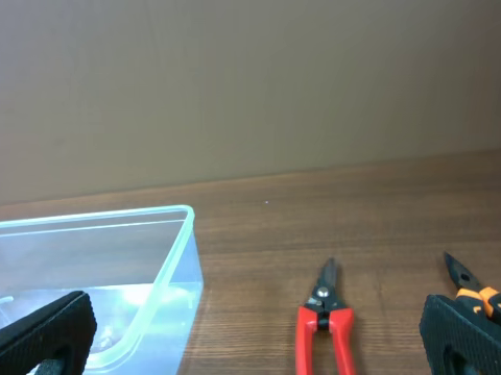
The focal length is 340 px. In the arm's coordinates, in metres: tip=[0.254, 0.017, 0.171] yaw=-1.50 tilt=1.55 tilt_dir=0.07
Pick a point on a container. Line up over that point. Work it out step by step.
Container: at (114, 254)
Where the gripper would land: below the picture
Offset right in the picture ≈ -0.183 m
Offset up in the picture ≈ 0.233 m
Picture right, in the arm's axes = (cos(yaw), sin(yaw)) = (cos(-1.50), sin(-1.50)) = (0.071, -0.997)
Picture up, in the arm's axes = (-sin(yaw), cos(yaw)) = (0.997, 0.071)
Move = offset right · picture right + offset up · picture up = -0.183 · (0.071, -0.997) + 0.233 · (0.997, 0.071) = (0.219, 0.199) m
Goal = tip + move = (0.254, 0.017) + (0.219, 0.199) = (0.473, 0.216) m
Distance to move = √(0.219² + 0.199²) = 0.296 m
Lined up before the move (within 0.02 m)? 0.296 ≥ 0.02, so no
